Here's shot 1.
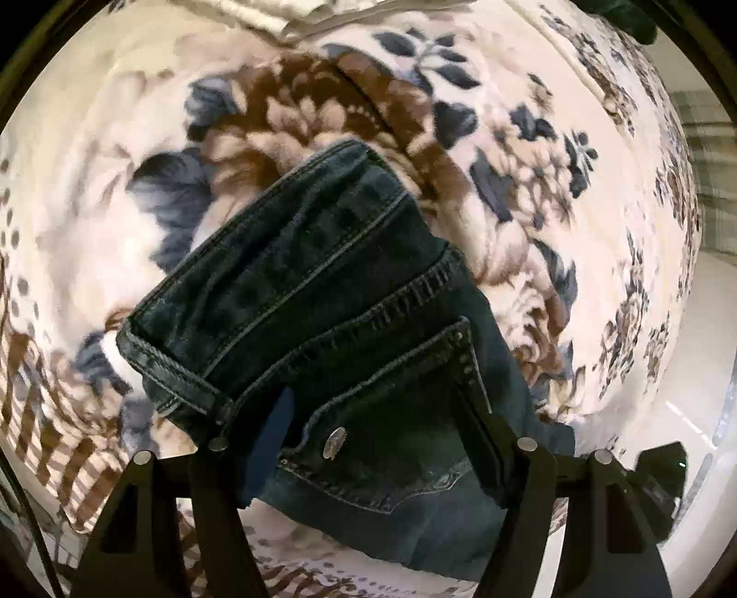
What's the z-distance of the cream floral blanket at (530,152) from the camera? 19.2cm
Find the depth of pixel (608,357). 30.8cm
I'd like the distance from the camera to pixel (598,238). 24.8cm
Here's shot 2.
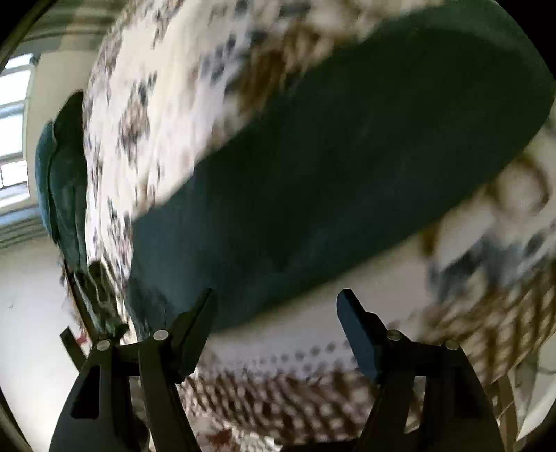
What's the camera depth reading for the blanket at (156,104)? 27.0cm
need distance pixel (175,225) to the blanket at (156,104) 21.6cm
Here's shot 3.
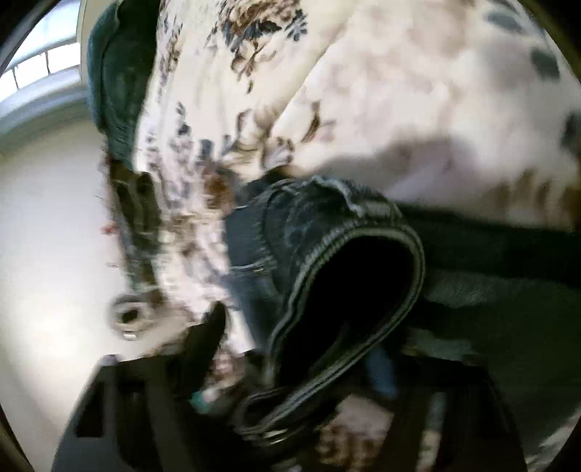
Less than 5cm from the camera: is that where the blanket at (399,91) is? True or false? False
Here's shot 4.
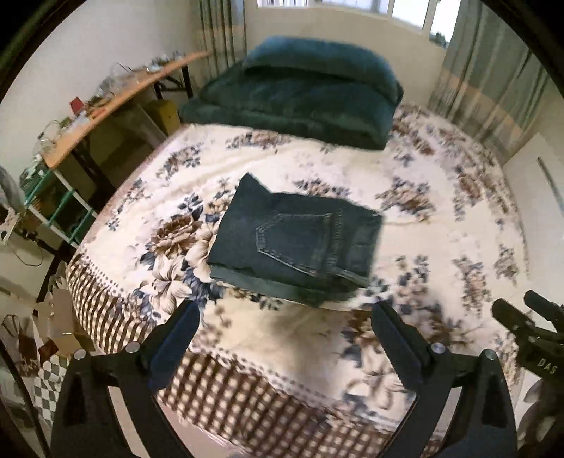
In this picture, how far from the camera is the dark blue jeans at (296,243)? 36.2cm
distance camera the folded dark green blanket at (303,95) 68.1cm
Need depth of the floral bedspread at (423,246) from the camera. 54.5cm
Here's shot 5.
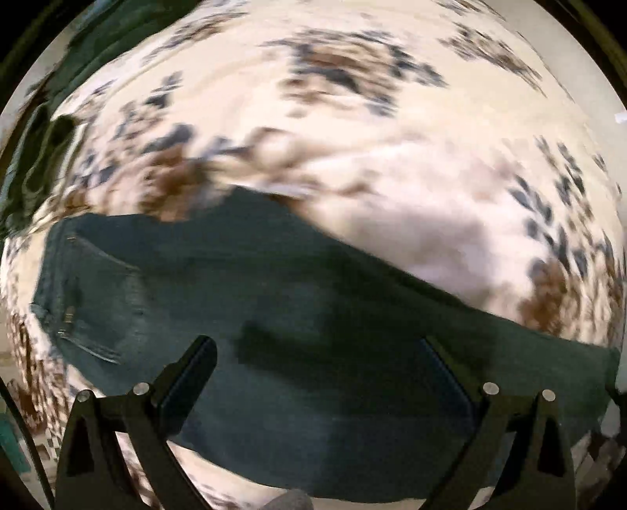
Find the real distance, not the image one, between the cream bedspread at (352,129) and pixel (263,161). 9.3cm
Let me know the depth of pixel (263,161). 20.8cm
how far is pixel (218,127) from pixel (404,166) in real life 20.2cm
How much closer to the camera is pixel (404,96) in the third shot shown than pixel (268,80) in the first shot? 3.5cm
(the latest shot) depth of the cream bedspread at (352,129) 20.7cm
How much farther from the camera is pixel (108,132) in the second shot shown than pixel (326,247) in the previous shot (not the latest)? 7.5cm
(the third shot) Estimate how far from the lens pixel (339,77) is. 11.2cm
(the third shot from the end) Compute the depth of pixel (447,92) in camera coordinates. 7.2cm
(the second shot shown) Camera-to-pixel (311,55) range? 14.2cm
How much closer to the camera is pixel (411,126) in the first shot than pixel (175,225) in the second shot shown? 11.2cm
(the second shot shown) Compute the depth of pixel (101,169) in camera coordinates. 45.7cm
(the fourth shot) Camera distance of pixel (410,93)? 106.9cm
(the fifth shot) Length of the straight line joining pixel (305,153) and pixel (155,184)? 17.0cm
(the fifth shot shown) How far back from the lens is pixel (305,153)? 20.7cm
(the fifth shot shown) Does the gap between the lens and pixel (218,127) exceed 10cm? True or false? True
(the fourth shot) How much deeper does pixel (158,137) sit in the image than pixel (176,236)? 70.9cm
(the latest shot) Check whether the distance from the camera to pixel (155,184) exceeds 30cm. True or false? False
